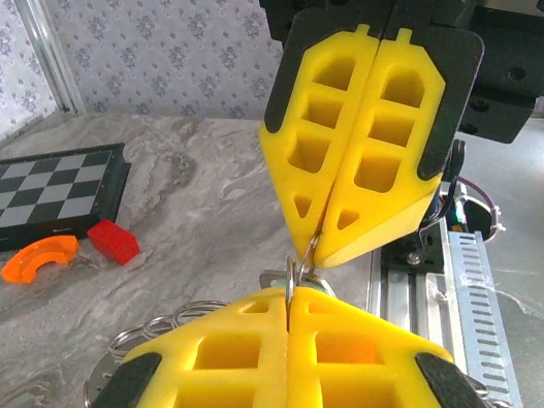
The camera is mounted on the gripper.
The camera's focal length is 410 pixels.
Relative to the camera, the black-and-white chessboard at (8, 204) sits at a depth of 22 in.
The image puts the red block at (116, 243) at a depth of 19 in.
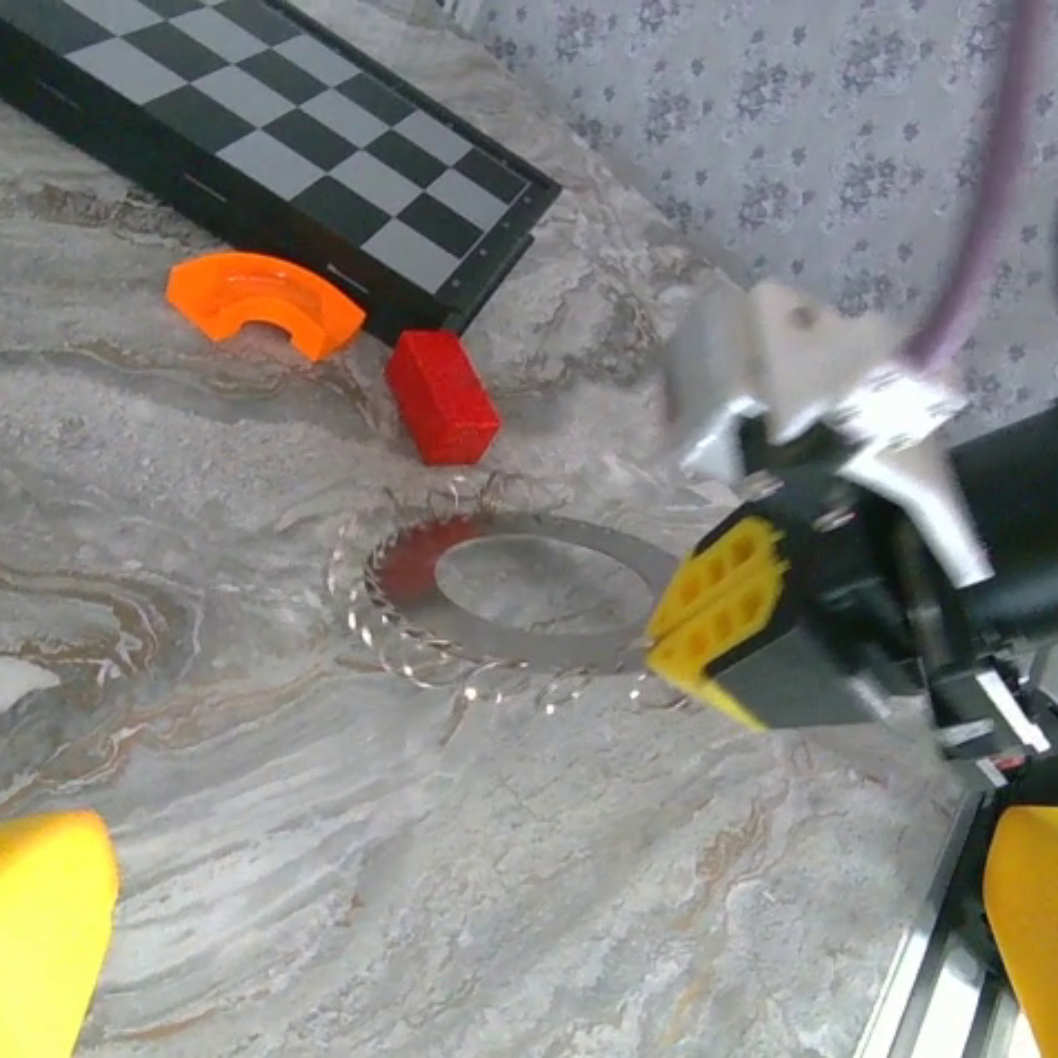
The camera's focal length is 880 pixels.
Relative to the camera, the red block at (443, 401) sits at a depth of 16 in.
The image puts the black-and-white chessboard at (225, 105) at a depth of 17 in.
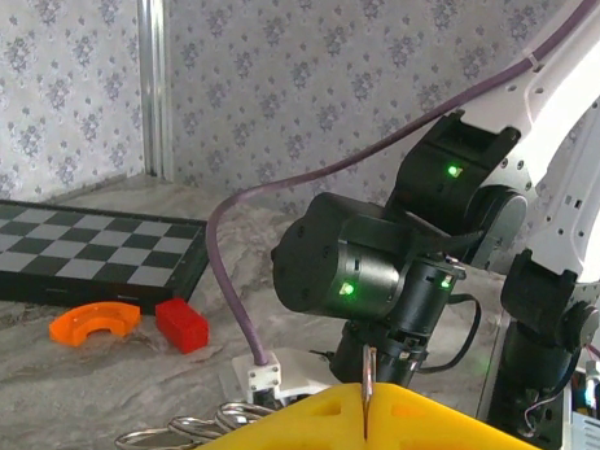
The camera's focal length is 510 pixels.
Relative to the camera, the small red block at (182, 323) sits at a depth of 21 in.
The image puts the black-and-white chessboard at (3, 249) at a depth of 23 in.
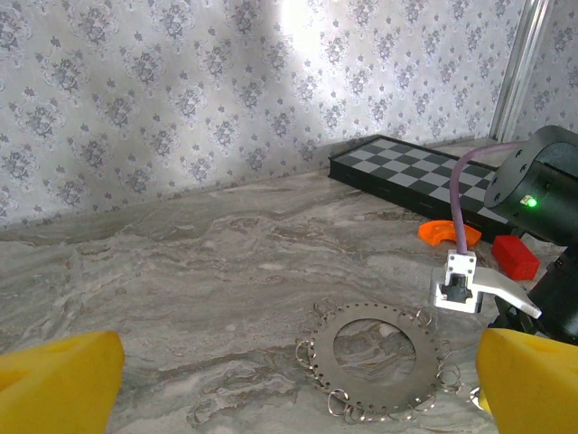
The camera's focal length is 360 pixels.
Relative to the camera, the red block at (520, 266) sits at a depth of 18 in.
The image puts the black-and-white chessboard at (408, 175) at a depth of 25 in.
